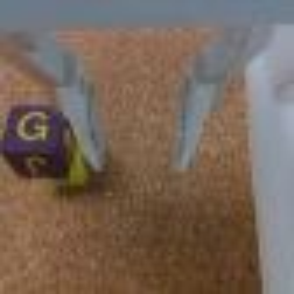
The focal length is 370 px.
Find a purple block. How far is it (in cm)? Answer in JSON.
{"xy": [33, 145], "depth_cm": 22.1}
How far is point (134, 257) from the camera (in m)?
0.256
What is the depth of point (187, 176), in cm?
28.9
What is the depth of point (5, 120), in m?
0.318
